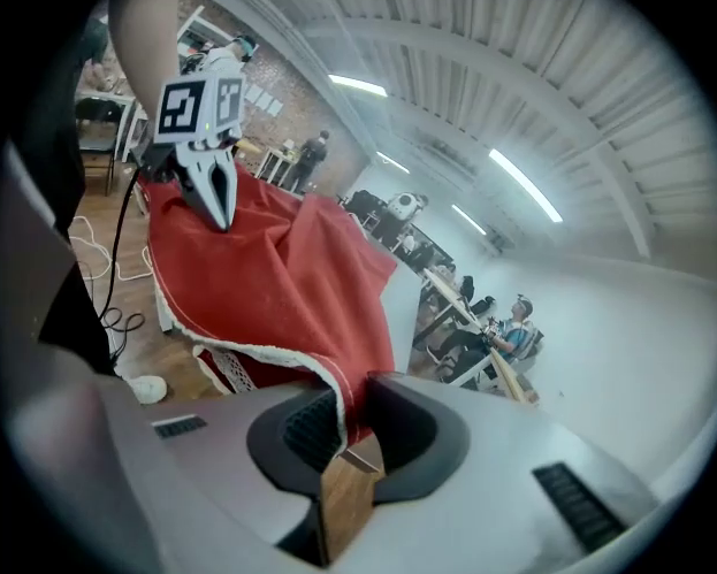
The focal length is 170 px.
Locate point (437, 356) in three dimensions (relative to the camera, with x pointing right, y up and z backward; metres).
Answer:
(1.051, -0.922, -2.105)

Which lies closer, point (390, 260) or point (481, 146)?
point (390, 260)

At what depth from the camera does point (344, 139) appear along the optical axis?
4124mm

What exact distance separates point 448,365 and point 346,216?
2216 millimetres

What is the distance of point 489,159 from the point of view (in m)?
2.05

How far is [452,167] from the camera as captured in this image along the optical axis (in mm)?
3069

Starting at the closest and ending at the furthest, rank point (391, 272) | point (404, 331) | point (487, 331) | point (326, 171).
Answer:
point (404, 331)
point (391, 272)
point (487, 331)
point (326, 171)

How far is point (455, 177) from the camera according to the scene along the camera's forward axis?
124.27 inches

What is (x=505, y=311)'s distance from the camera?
8.684 feet

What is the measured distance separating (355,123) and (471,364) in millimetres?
5753

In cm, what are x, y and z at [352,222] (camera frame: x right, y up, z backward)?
(-2.8, 31.1, -80.7)

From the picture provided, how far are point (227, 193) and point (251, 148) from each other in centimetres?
208.8

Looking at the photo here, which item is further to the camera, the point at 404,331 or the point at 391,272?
the point at 391,272

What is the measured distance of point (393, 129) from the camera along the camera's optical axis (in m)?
3.44

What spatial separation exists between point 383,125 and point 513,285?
4.84 meters

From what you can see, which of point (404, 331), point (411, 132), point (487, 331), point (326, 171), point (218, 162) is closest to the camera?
point (218, 162)

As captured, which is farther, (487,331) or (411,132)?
(411,132)

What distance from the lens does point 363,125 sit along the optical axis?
3672 mm

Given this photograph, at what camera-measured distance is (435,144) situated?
2.96 meters

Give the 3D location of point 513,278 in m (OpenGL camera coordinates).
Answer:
(3.325, 0.158, -2.974)

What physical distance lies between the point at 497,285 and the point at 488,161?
8.855 feet

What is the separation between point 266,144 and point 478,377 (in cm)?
562.0

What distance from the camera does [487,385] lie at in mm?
1881
